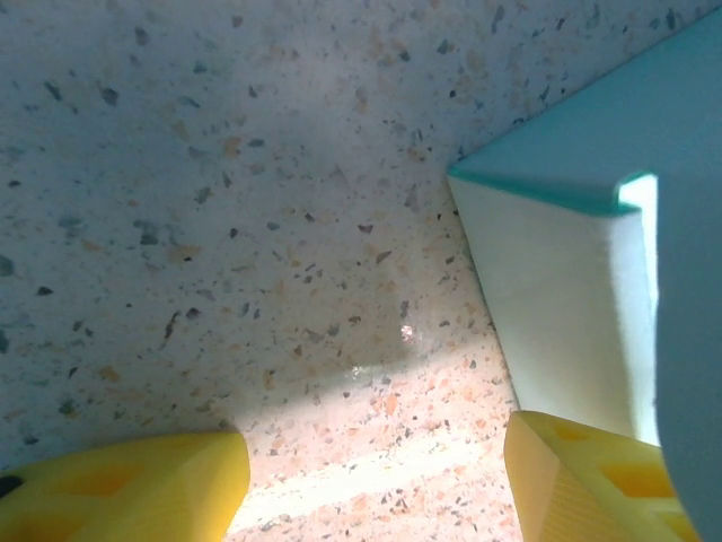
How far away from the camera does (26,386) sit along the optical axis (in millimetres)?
70

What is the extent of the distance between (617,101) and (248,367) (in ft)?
0.290

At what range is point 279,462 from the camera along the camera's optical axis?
95 millimetres

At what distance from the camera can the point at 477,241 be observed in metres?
0.094

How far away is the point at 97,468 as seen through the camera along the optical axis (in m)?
0.071

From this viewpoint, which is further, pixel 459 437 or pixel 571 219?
pixel 459 437

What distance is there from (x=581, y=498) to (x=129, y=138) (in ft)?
0.278

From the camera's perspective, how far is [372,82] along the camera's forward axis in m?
0.079

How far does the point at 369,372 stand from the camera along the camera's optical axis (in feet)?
0.323

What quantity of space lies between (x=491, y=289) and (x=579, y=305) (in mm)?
27

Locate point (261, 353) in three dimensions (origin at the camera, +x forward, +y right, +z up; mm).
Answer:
(86, -19, -16)

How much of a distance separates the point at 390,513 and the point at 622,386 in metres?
0.070

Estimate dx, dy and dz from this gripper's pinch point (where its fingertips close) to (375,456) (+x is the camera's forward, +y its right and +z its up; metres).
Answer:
(0.014, 0.002, -0.011)

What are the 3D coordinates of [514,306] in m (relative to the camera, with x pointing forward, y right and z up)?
(0.095, 0.033, -0.008)

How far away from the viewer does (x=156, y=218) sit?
7.1 centimetres

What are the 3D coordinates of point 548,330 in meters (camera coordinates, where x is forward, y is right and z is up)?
(0.088, 0.038, -0.012)

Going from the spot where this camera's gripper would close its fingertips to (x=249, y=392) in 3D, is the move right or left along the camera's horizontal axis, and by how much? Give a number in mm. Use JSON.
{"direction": "left", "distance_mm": 23}

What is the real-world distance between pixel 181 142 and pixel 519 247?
61 mm

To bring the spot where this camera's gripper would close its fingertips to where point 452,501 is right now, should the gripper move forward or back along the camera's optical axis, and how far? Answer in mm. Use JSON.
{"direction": "forward", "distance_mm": 32}

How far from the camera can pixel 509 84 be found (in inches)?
3.62

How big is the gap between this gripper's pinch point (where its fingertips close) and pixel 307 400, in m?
0.014

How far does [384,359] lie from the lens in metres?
0.099

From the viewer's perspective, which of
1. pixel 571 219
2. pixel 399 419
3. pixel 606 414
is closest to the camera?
pixel 571 219

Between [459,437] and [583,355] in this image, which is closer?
[583,355]

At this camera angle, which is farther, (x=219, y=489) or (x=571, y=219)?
(x=219, y=489)

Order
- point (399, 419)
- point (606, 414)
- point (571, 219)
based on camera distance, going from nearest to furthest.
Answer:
point (571, 219) → point (606, 414) → point (399, 419)

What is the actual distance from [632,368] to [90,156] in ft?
0.301
